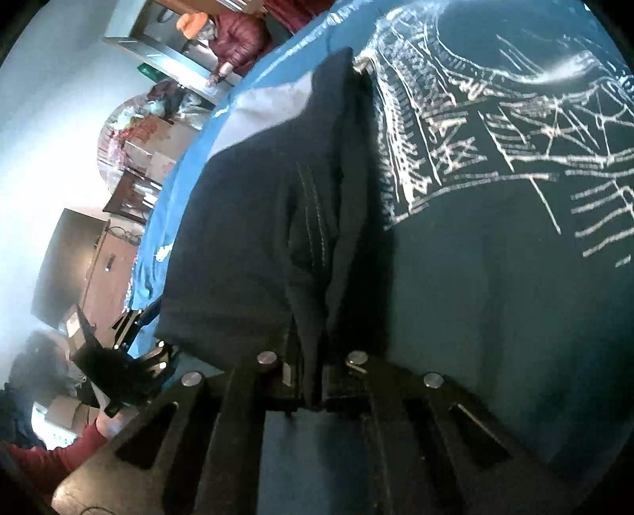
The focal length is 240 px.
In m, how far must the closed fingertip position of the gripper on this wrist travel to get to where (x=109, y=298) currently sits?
1.527

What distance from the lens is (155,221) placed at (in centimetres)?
55.5

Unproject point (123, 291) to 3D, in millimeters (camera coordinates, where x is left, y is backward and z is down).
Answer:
(1127, -1118, 236)

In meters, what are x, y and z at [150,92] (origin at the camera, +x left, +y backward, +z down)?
(1.568, -1.585, -1.547)

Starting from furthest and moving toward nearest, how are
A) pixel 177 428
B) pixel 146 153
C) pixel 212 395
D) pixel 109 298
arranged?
pixel 146 153
pixel 109 298
pixel 212 395
pixel 177 428

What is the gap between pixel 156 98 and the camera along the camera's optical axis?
5.205 feet

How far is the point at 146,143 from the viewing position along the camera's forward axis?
1379 millimetres

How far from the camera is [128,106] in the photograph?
53.64 inches

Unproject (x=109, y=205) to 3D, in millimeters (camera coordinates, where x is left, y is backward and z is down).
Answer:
(1568, -1381, -360)

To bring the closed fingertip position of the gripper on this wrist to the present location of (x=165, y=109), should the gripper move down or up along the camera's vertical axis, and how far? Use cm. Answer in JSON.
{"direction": "up", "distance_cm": 132.4}

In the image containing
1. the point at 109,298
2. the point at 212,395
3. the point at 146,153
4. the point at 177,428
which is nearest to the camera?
the point at 177,428

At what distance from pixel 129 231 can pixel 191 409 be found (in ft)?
6.396

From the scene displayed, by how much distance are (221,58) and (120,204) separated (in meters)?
1.307

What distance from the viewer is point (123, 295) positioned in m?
1.112

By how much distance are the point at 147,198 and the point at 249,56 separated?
128.7 cm

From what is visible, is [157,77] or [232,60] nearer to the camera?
[232,60]

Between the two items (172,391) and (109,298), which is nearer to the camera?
(172,391)

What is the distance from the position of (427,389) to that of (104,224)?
1.891m

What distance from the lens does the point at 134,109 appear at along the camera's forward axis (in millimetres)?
1348

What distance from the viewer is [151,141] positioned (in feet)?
4.620

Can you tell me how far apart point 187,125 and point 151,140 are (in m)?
0.370

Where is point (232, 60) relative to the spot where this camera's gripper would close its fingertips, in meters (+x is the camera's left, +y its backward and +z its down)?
(0.488, -0.958, -1.211)

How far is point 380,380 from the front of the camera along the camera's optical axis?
0.232 feet

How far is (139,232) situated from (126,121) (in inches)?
37.30

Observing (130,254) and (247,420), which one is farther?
(130,254)

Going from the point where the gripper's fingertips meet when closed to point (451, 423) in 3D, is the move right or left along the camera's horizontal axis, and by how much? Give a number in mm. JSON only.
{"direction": "right", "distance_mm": 39}

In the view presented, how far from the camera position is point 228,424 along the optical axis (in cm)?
5.0
